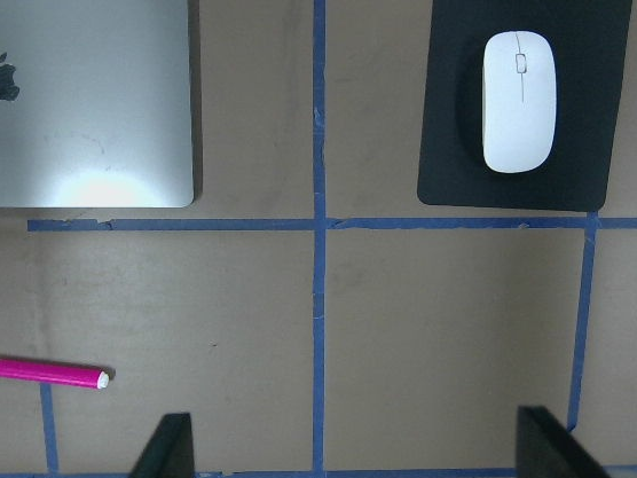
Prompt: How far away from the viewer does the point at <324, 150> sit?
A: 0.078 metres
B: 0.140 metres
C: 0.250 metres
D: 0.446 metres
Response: D: 0.446 metres

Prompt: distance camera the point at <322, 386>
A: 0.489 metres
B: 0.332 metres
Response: A: 0.489 metres

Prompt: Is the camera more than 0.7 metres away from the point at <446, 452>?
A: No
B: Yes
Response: A: No

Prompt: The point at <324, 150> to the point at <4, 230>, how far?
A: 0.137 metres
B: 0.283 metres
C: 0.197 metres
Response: B: 0.283 metres

